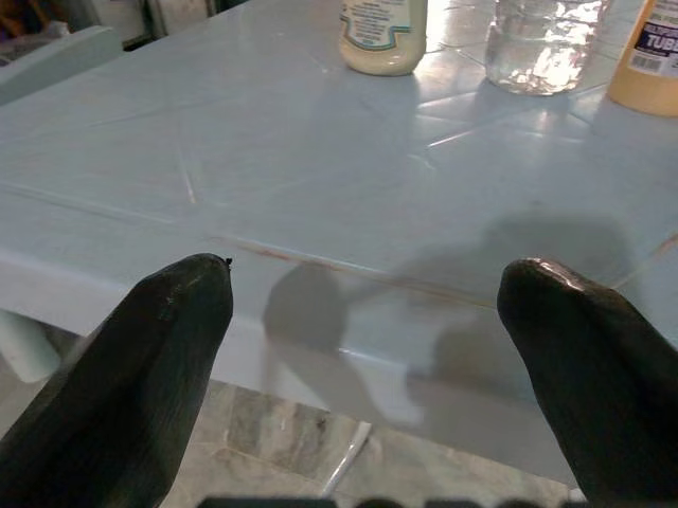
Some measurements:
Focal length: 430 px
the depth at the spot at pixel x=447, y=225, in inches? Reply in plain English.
The camera is separated from the spot at pixel x=447, y=225 by 7.3 in.
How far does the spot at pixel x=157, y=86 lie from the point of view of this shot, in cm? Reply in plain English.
The estimated depth of the spot at pixel x=157, y=86 from the camera is 31.3 cm.
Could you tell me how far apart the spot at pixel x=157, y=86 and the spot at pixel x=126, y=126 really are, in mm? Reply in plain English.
The straight-line distance between the spot at pixel x=157, y=86 and the spot at pixel x=126, y=126 is 69 mm.
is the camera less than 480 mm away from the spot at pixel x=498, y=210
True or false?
True
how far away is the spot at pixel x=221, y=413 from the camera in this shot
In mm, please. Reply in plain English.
Looking through the camera, the spot at pixel x=221, y=413 is about 894 mm away.
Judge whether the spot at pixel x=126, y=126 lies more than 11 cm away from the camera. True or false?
True
